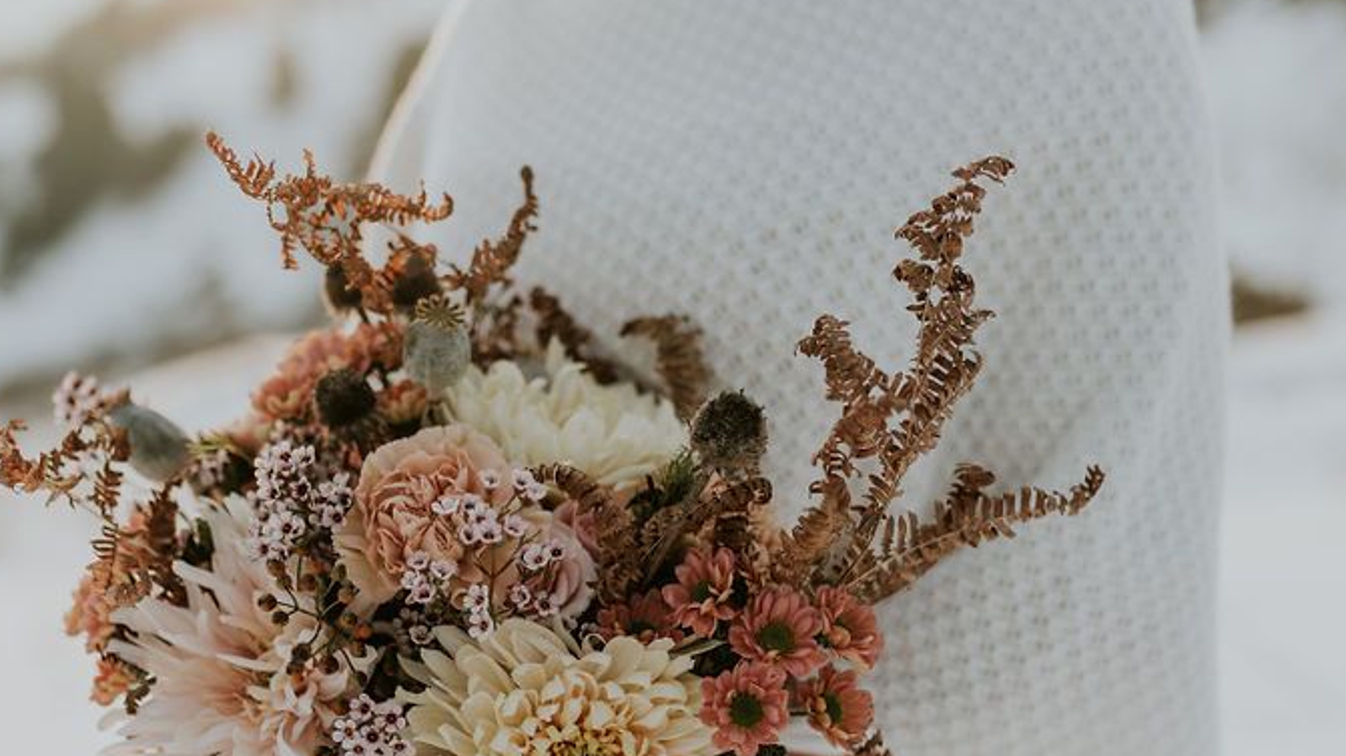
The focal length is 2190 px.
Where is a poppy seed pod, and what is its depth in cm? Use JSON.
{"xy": [438, 345], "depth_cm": 77.3}
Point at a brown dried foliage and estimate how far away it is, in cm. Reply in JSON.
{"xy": [909, 424], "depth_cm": 73.0}
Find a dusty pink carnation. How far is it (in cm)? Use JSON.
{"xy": [414, 514], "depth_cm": 72.7}
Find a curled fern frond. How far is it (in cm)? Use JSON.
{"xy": [961, 528], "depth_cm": 76.3}
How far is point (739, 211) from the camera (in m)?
0.90
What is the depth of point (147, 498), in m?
0.82
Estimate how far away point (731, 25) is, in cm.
93.9
